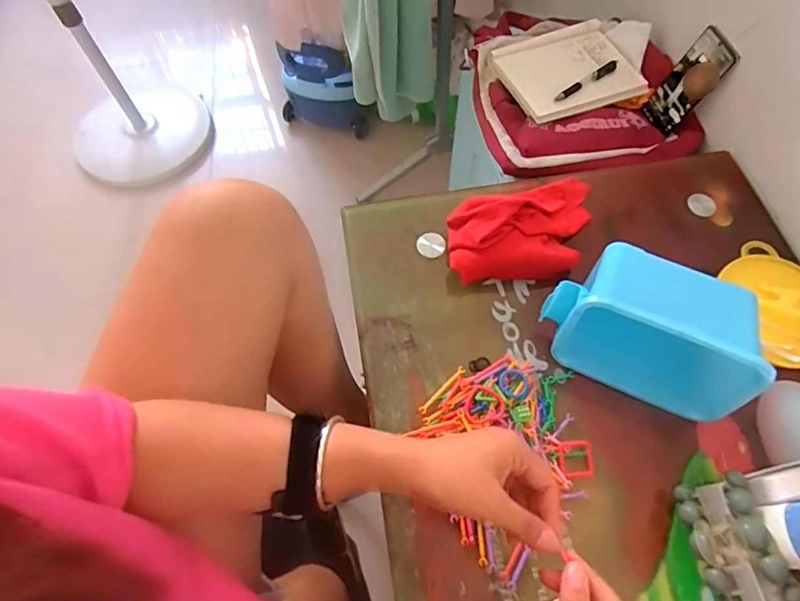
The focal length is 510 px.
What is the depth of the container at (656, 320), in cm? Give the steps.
Opposite edges: (550, 293), (774, 382)
True size ≈ 24.0 cm
Size in pixels = √((774 - 550)² + (382 - 293)²) = 241 px
Depth = focal length × true size / size in pixels = 510 × 24.0 / 241 = 50.8 cm
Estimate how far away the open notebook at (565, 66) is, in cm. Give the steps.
Opposite edges: (487, 65), (629, 25)
True size ≈ 23.1 cm
Size in pixels = √((629 - 487)² + (65 - 25)²) = 148 px
Depth = focal length × true size / size in pixels = 510 × 23.1 / 148 = 79.6 cm
